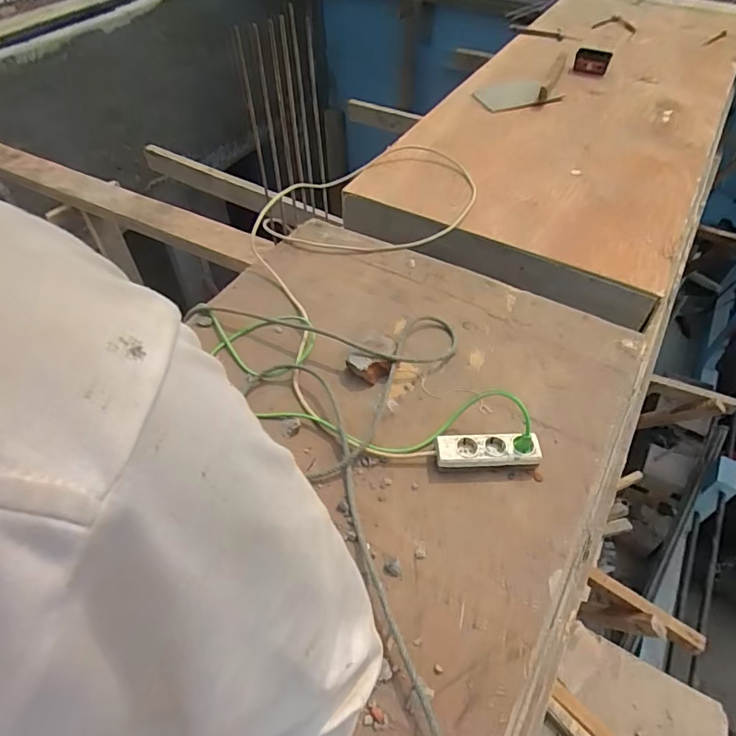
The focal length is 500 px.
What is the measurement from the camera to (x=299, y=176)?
146.1cm

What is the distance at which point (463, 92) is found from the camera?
1928 mm

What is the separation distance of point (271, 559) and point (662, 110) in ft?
7.291

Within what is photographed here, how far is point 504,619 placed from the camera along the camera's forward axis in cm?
77.1

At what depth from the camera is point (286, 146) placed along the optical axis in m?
1.403

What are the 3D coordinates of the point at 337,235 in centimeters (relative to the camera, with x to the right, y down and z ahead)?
(-8.0, -35.3, 134.5)

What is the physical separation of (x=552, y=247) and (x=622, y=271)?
0.603ft

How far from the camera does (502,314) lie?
3.858 ft

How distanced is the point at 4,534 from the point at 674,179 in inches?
71.93

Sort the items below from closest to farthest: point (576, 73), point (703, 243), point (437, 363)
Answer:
point (437, 363)
point (576, 73)
point (703, 243)

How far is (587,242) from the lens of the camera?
135.8 cm

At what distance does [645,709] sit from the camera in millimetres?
1909

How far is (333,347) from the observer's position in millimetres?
1080

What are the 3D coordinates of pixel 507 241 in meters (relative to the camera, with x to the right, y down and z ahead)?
(0.373, -0.339, 1.354)

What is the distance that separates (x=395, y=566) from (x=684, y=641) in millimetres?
939

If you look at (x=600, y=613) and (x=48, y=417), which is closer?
(x=48, y=417)

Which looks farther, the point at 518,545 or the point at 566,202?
the point at 566,202

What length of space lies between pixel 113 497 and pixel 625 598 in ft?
4.932

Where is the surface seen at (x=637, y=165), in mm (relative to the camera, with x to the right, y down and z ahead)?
(840, -632, 1573)

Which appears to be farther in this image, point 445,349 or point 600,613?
point 600,613

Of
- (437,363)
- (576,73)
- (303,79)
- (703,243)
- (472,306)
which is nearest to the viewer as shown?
(437,363)

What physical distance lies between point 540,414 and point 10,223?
98.2 cm

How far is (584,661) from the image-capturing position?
2.011 meters
